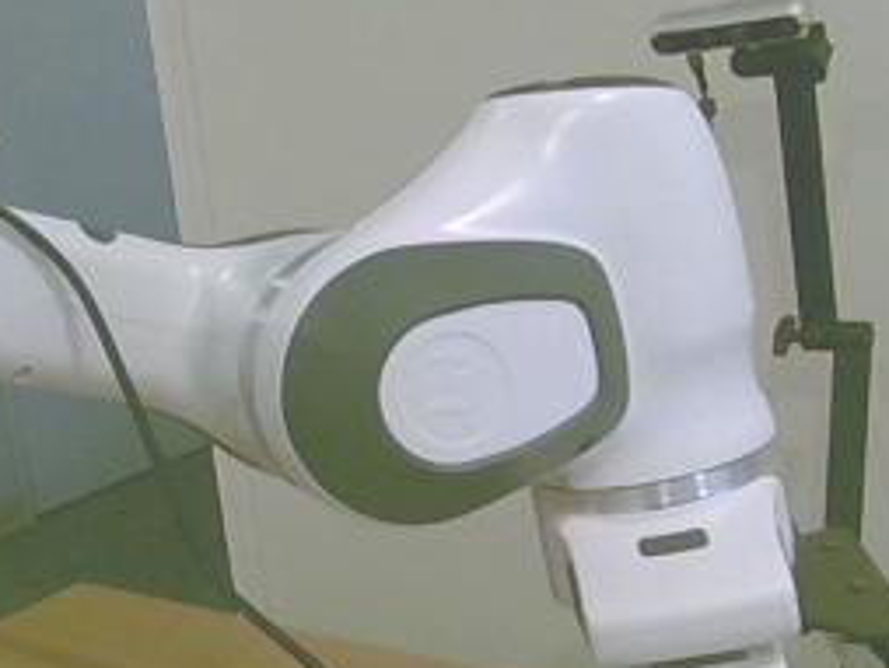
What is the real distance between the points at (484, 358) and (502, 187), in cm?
5.8
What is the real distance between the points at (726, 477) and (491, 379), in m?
0.095
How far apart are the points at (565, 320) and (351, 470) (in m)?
0.078
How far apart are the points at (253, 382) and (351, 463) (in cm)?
4.9
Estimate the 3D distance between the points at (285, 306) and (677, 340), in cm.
12.5
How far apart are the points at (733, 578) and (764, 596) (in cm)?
1.1
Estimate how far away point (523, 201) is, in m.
0.425
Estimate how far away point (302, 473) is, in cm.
42.4
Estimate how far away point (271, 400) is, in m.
0.422
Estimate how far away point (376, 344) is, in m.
0.398
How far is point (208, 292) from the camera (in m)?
0.510
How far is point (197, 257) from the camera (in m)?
0.516
